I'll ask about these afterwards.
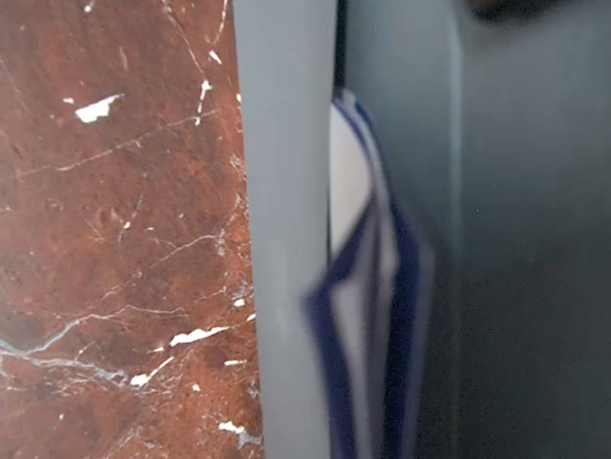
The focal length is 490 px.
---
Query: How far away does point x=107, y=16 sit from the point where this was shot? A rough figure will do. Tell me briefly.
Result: About 16 cm.
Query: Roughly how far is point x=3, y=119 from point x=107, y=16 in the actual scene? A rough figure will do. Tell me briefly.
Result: Close to 4 cm.
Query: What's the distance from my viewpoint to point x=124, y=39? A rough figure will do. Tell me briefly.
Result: Looks like 16 cm.
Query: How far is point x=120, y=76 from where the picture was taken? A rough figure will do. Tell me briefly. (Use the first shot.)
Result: Approximately 16 cm.
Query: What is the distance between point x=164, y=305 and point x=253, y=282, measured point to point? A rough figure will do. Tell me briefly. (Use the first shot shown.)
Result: Estimated: 3 cm.
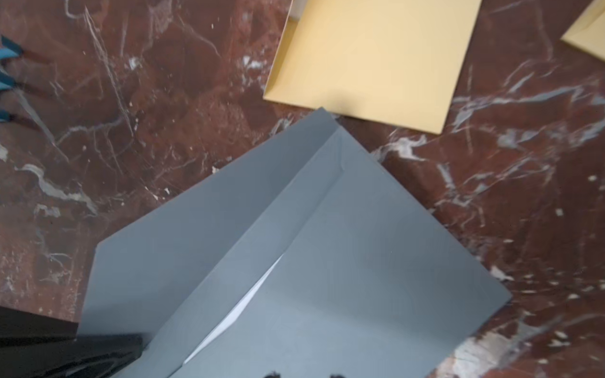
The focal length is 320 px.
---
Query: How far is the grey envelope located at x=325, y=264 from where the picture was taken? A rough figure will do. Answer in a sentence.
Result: The camera is 17 cm from the grey envelope located at x=325, y=264.
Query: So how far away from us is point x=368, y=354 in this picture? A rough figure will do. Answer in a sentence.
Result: Point x=368, y=354 sits about 16 cm away.
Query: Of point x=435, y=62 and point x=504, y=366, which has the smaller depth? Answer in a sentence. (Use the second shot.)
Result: Point x=504, y=366 is closer to the camera.
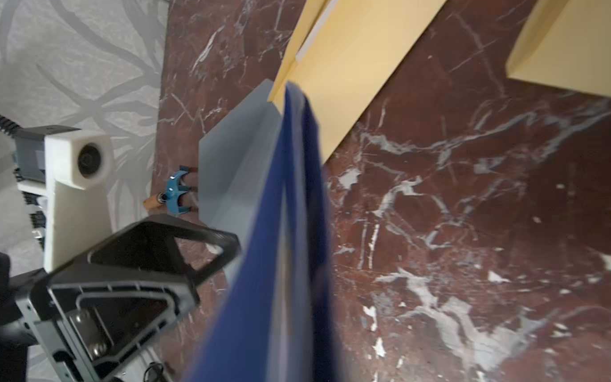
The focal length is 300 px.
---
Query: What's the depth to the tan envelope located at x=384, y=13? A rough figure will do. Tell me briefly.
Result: About 24 cm from the camera.
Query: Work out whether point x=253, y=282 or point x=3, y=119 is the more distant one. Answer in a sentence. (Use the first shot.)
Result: It's point x=253, y=282.
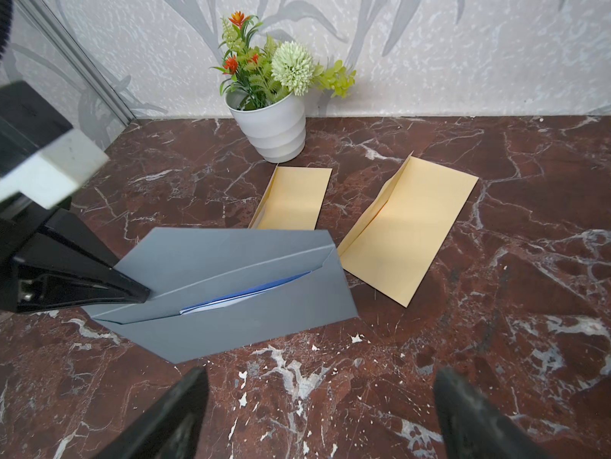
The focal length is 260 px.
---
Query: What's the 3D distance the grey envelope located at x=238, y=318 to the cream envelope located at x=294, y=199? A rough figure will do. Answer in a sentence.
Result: It's about 22 cm.
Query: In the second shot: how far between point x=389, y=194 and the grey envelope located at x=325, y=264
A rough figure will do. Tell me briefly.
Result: Roughly 5 cm in a straight line.
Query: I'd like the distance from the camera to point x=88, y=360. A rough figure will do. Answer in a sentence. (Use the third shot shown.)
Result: The camera is 16 cm from point x=88, y=360.
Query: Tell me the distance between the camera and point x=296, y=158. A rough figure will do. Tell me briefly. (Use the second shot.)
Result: Maybe 17 cm.
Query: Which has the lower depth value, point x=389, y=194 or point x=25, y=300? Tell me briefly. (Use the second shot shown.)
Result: point x=389, y=194
